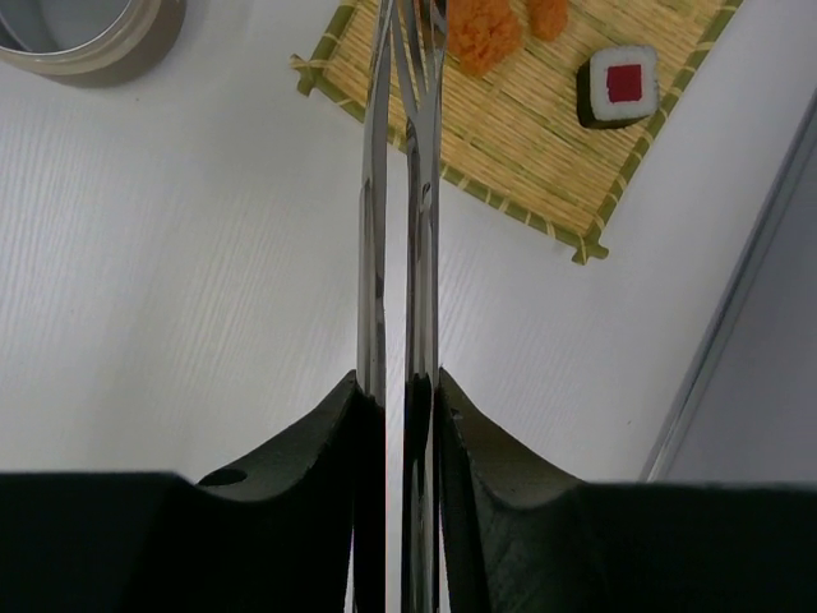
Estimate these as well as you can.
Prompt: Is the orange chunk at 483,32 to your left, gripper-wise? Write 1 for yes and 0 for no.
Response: 0

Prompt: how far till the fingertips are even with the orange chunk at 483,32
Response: 0.215 metres ahead.

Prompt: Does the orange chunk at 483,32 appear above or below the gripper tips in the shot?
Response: The orange chunk at 483,32 appears above the gripper tips in the shot.

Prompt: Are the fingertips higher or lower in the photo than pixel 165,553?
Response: The fingertips are higher in the photo.

